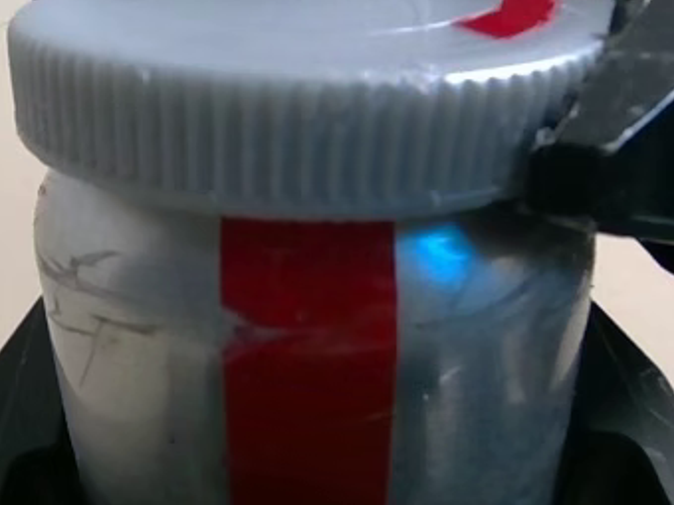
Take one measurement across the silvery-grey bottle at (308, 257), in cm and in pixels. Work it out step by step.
Physical span ≈ 5.3 cm
Endpoints: (36, 257), (591, 257)
Span in the image = 591 - 36 = 555 px
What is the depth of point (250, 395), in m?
0.067
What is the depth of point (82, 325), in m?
0.072
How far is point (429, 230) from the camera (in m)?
0.064
